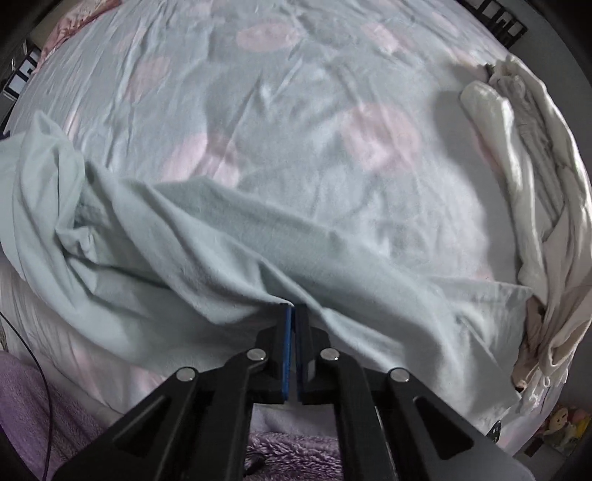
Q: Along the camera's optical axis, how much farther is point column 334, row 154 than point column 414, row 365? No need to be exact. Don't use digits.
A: Three centimetres.
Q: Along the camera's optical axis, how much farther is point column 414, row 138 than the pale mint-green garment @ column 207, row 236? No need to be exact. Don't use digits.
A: Three centimetres.
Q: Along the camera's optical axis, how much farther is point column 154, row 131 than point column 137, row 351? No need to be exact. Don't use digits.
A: Two centimetres.
